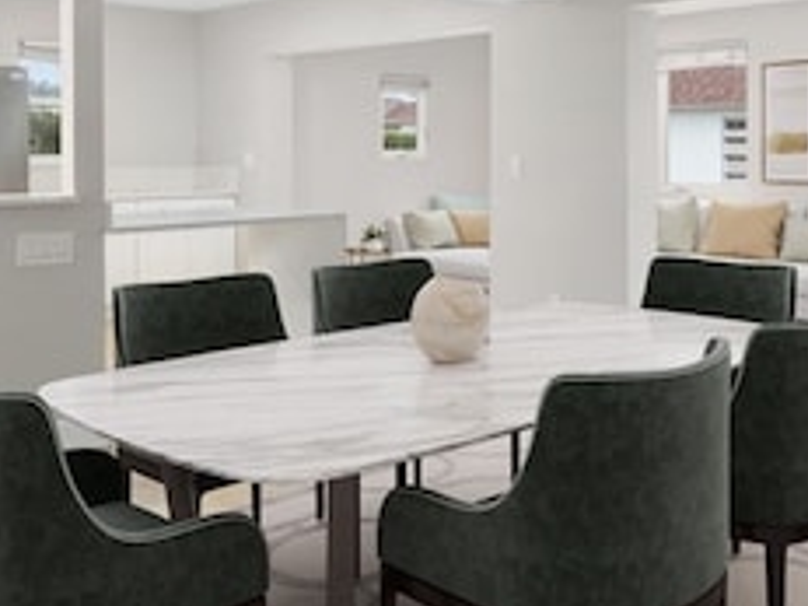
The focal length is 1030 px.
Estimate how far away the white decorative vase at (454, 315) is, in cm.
263.3
